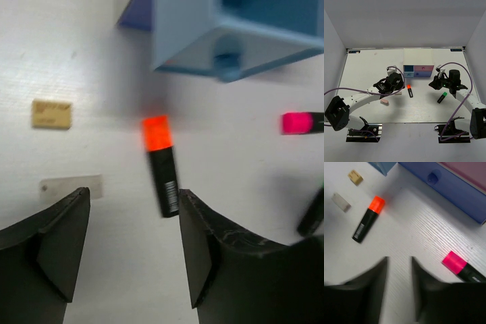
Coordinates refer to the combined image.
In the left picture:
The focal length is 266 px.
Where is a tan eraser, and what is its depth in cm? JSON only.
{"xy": [52, 115], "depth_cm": 22.8}
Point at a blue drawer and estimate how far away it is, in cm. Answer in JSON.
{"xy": [236, 34], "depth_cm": 12.3}
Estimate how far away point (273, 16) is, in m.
0.174
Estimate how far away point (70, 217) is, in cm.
11.2
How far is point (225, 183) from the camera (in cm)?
31.3
